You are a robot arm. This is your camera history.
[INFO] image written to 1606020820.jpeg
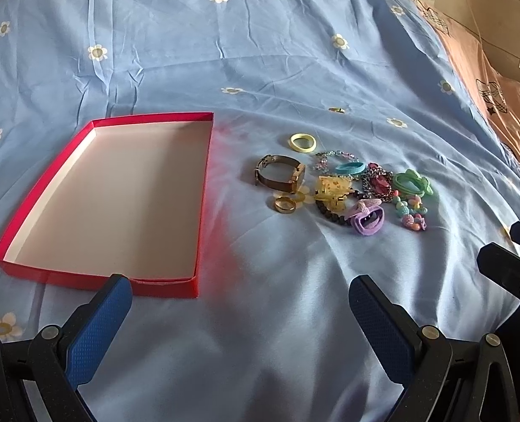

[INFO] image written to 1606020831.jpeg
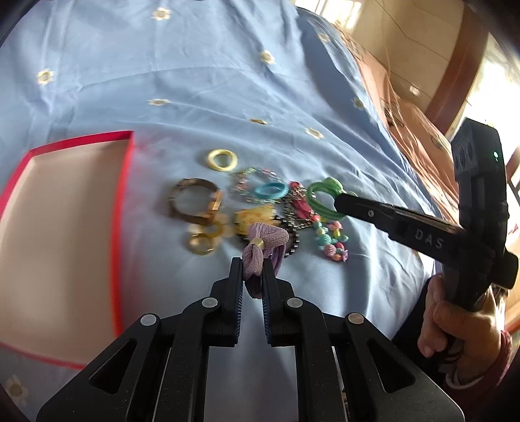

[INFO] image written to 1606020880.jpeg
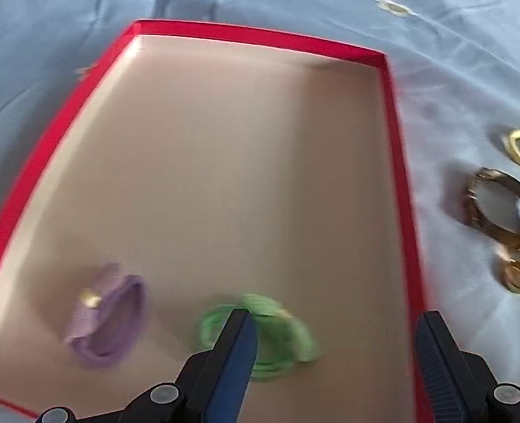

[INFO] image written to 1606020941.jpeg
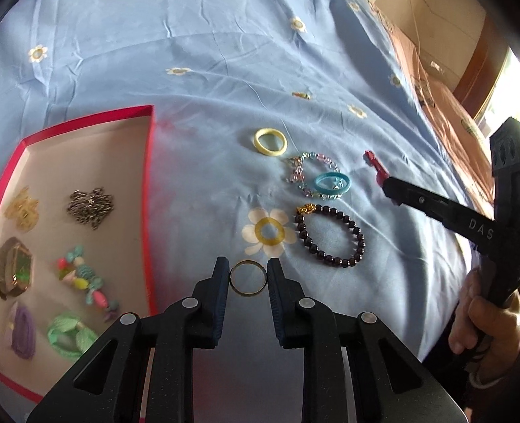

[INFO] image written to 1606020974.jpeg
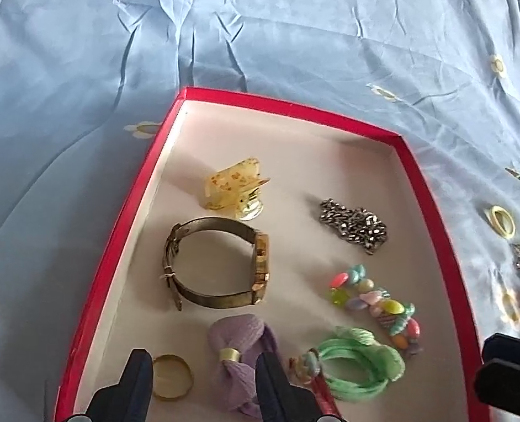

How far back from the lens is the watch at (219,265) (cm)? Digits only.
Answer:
19.2
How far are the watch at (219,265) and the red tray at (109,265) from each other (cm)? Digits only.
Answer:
6.4
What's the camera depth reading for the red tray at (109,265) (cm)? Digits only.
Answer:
15.2
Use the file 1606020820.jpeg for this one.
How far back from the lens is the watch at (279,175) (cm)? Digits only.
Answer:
30.6
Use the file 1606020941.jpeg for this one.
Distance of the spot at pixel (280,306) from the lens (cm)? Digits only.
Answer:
8.0
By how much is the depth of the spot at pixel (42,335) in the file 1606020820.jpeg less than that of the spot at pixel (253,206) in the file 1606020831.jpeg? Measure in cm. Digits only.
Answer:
17.6
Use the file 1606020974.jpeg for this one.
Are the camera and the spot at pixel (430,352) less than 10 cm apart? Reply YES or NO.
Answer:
NO
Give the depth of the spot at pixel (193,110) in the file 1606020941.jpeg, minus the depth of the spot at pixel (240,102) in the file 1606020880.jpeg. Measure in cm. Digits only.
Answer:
-5.5
